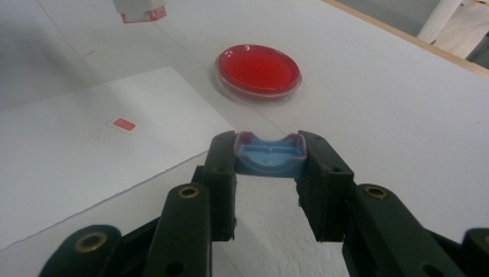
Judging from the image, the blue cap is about 23 mm long.
